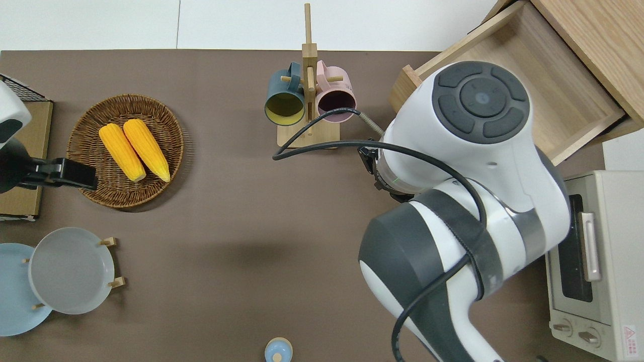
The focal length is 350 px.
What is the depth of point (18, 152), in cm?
40.3
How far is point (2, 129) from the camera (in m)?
0.350
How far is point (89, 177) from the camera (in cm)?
47.8
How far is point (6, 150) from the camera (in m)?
0.388
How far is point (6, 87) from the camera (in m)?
0.362
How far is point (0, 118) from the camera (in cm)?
34.4
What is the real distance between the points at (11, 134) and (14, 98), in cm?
3.8
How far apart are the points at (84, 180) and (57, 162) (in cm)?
4.3
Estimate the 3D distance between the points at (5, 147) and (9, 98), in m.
0.066
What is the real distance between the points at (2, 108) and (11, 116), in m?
0.011
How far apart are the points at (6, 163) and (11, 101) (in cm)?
7.9
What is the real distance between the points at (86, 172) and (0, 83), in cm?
14.8
